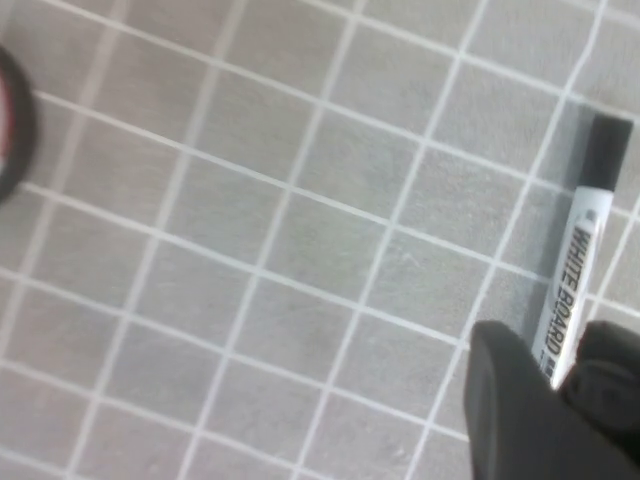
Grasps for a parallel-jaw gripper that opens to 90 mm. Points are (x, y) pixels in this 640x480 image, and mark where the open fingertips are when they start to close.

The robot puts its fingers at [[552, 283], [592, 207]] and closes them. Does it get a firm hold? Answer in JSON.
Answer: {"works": false, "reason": "too_narrow"}

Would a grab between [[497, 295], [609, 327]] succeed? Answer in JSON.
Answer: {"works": true}

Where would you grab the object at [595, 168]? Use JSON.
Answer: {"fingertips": [[530, 235], [614, 256]]}

